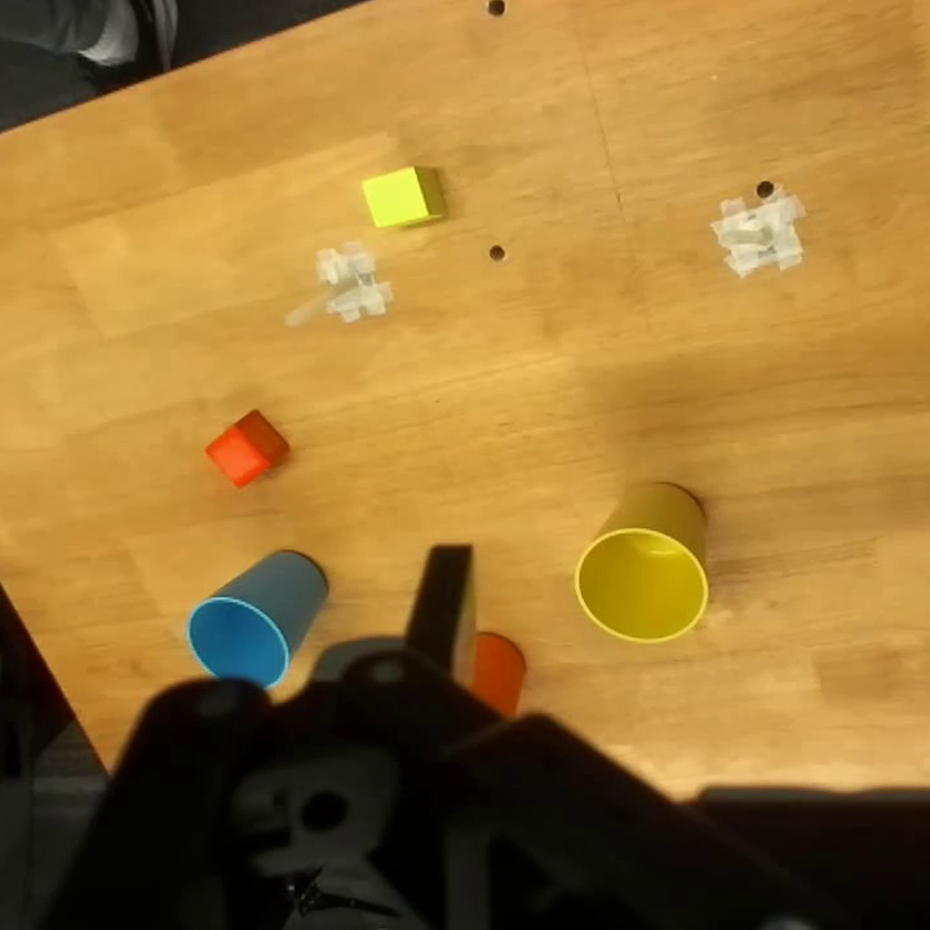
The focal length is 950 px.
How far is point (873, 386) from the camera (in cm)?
54.7
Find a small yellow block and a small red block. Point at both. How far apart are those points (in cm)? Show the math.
Small yellow block: at (403, 196), depth ≈ 53.5 cm
Small red block: at (246, 447), depth ≈ 64.1 cm
Difference in the image plane ≈ 18.5 cm
Depth difference = 64.1 − 53.5 = 10.6 cm
Total distance = √(difference in the image plane² + depth difference²) = √(18.5² + 10.6²) = 21.3 cm
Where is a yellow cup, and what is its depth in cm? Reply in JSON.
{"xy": [643, 587], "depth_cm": 60.4}
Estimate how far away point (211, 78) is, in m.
0.566
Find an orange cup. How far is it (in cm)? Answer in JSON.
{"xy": [497, 673], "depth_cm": 65.8}
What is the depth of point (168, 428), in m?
0.687
